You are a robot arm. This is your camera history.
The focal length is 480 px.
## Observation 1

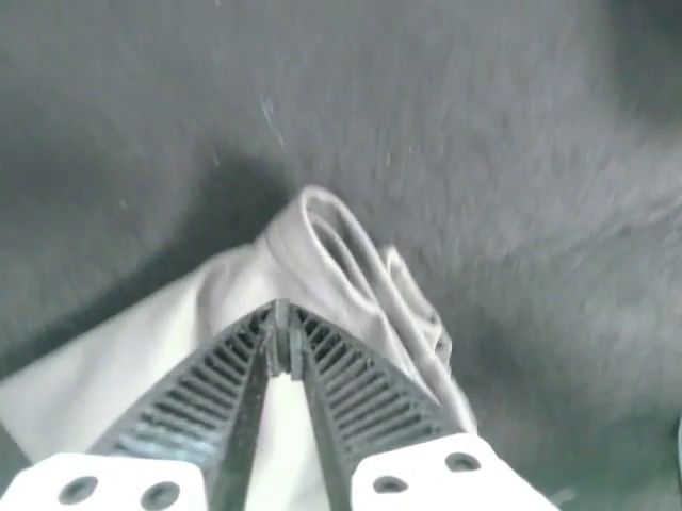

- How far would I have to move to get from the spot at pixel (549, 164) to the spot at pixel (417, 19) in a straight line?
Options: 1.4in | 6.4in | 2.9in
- 2.9in
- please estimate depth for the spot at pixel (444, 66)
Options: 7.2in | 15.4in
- 7.2in
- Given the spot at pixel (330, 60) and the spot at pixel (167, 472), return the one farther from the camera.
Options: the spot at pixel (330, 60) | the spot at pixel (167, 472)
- the spot at pixel (330, 60)
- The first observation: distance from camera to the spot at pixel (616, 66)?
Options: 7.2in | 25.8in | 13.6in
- 7.2in
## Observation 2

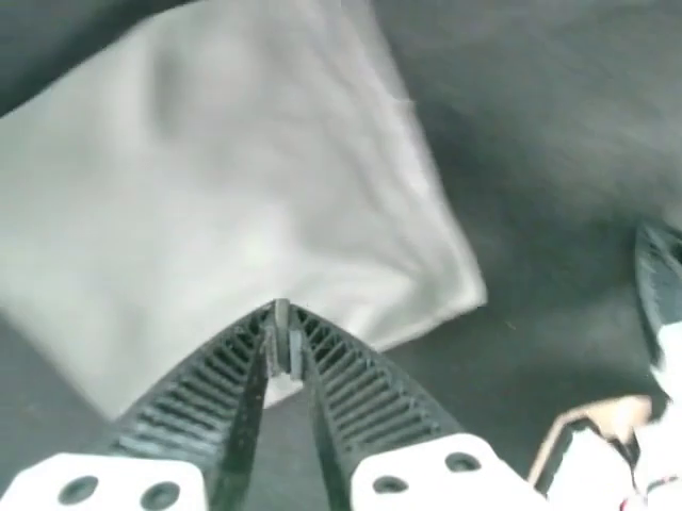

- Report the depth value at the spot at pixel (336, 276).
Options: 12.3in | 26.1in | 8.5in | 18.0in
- 8.5in
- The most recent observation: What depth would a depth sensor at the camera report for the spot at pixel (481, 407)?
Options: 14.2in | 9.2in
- 9.2in
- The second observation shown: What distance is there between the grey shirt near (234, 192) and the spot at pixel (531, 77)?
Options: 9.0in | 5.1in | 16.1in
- 5.1in
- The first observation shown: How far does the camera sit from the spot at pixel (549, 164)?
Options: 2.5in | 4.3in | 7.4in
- 7.4in
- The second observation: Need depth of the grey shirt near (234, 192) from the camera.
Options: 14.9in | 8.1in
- 8.1in
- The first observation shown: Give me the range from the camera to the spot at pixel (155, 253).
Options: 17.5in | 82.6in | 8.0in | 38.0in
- 8.0in
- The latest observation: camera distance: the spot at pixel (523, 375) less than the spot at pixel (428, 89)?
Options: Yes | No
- No
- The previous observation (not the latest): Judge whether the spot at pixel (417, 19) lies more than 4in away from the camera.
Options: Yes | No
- Yes
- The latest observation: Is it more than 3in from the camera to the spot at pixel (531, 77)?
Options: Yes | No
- Yes
